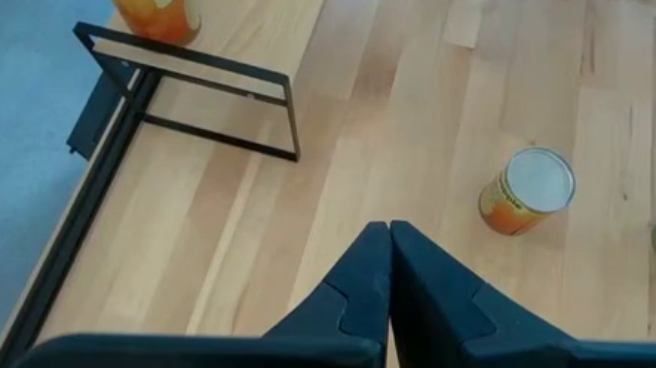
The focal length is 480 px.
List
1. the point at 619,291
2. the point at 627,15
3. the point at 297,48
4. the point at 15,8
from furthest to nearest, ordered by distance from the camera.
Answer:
the point at 15,8
the point at 627,15
the point at 619,291
the point at 297,48

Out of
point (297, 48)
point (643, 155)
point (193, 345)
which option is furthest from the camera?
point (643, 155)

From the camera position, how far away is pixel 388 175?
0.570m

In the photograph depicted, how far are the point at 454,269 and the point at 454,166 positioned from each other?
51.1 cm

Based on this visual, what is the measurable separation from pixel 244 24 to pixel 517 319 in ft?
1.492

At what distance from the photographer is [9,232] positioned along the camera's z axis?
1.410m

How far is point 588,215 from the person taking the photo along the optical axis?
1.807ft

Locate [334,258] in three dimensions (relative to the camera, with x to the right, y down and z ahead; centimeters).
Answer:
(0.8, 8.2, 53.7)

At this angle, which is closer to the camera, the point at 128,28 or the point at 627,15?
the point at 128,28

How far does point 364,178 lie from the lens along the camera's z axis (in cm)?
56.9

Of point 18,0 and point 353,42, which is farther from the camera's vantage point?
point 18,0

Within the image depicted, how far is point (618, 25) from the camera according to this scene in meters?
0.643

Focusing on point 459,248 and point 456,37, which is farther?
point 456,37

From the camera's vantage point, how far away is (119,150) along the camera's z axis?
0.570 m

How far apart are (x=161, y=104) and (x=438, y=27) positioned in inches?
14.97

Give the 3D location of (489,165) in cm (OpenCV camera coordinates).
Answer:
(19.4, -2.3, 57.3)

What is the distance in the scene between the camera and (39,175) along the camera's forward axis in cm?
147.1

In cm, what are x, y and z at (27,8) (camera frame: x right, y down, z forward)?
(-107.0, -62.7, 169.1)

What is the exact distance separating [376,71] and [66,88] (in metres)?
1.345

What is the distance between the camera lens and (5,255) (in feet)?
4.547

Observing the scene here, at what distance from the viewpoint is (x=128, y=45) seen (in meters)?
0.424

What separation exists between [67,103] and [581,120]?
1.527 meters

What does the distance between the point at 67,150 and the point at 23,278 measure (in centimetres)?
39.3
